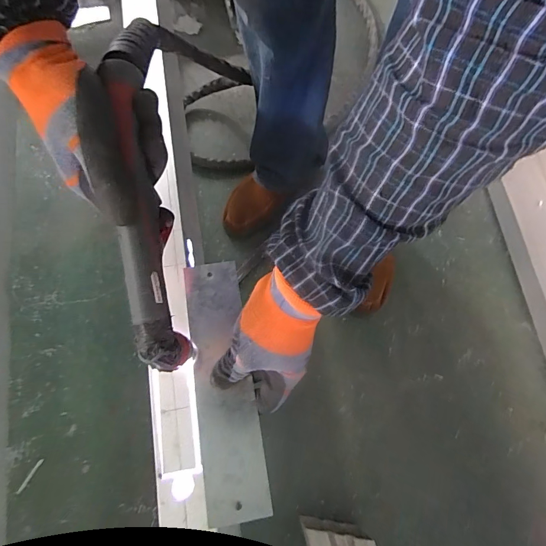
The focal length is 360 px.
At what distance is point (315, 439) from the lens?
63.5 cm

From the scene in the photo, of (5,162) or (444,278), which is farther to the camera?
(444,278)

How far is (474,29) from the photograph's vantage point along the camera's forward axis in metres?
0.17

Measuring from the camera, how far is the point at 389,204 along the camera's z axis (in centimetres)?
23.1

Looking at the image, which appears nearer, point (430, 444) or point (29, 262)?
point (430, 444)

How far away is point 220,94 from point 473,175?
0.83 m

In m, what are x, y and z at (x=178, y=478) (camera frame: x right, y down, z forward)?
(-0.087, 0.189, 0.331)

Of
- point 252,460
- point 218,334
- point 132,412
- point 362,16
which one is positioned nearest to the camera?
point 252,460

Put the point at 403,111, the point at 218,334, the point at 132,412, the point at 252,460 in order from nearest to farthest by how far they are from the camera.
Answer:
the point at 403,111 → the point at 252,460 → the point at 218,334 → the point at 132,412

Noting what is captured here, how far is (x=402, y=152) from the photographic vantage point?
21.2cm

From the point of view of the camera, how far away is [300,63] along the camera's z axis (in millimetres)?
539

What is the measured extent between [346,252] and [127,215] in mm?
166

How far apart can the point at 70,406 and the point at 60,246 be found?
0.34m

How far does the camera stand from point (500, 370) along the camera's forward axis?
67.5 cm

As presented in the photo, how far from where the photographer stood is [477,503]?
23.54 inches

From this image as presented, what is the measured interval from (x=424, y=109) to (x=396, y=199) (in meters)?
0.05

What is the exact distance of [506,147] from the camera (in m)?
0.20

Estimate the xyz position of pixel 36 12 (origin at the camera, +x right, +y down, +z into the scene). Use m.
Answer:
(-0.163, -0.180, 0.249)

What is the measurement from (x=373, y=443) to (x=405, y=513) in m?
0.11

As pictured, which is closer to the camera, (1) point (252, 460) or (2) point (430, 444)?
(1) point (252, 460)

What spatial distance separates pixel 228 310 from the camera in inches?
15.27

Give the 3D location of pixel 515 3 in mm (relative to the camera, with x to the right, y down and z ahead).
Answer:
(107, -118, 158)

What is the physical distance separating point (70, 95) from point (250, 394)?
29.1 cm
